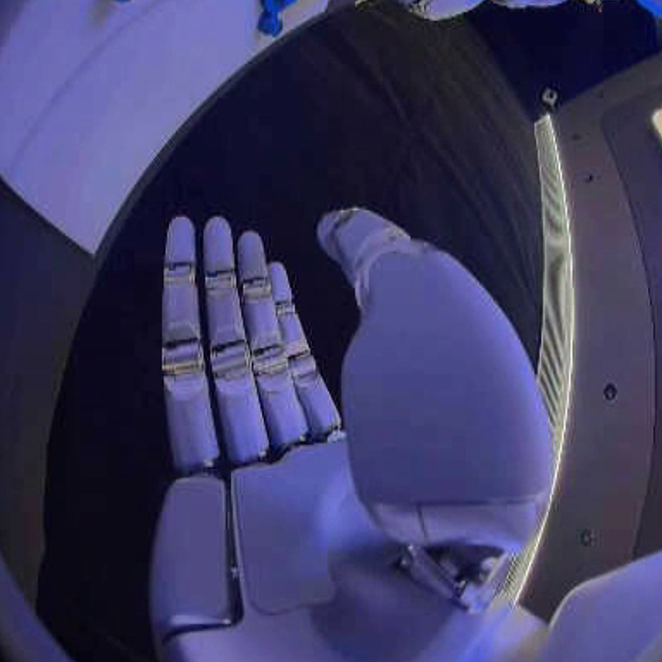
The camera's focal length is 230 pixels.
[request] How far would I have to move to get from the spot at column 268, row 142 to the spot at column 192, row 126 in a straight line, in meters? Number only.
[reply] 0.079
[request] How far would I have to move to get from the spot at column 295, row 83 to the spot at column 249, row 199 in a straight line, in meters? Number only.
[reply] 0.139
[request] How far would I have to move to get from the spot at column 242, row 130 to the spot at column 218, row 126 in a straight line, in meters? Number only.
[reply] 0.025
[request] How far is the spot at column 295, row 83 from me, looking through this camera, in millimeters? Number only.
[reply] 212
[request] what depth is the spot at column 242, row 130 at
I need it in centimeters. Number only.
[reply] 19.2
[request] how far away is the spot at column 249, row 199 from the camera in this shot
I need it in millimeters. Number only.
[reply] 201
